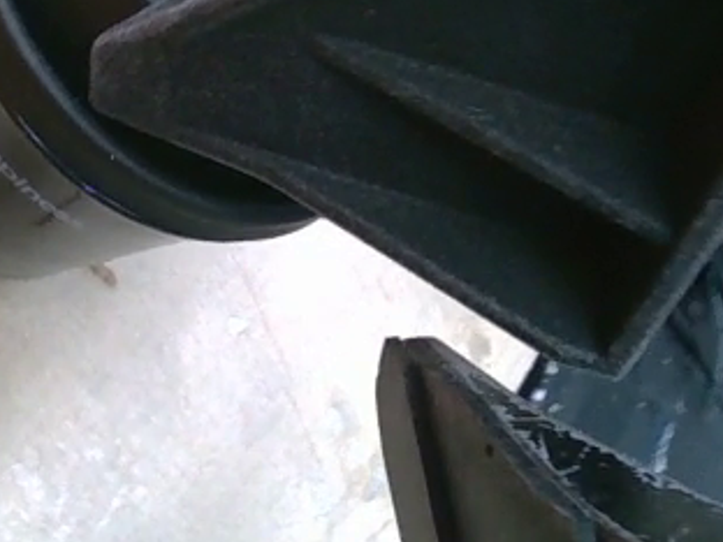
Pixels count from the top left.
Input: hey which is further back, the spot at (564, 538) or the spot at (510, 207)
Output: spot at (510, 207)
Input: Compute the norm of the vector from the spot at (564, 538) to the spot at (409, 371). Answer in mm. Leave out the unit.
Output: 59
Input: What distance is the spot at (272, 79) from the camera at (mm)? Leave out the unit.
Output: 127
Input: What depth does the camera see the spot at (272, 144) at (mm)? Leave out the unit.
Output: 134
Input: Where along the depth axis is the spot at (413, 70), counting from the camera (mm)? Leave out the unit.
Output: 119
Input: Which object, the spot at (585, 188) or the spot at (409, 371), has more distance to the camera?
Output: spot at (409, 371)
